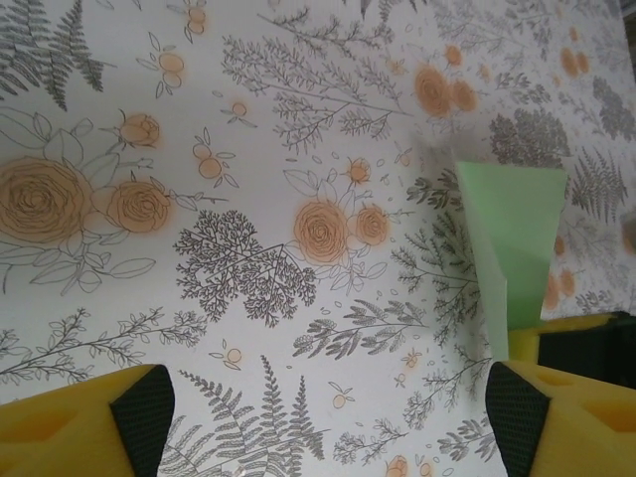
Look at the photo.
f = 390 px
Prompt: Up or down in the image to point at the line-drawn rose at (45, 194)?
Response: Up.

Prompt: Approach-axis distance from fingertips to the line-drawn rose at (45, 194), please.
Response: Roughly 9.3 cm.

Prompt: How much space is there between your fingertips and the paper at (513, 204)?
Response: Roughly 22.4 cm.

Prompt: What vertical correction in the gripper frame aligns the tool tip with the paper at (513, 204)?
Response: 2.3 cm down.

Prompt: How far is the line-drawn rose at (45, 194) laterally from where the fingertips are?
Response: 12.6 cm left.

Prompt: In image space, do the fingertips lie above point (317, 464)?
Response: Yes.

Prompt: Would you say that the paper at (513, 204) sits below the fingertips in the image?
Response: No.

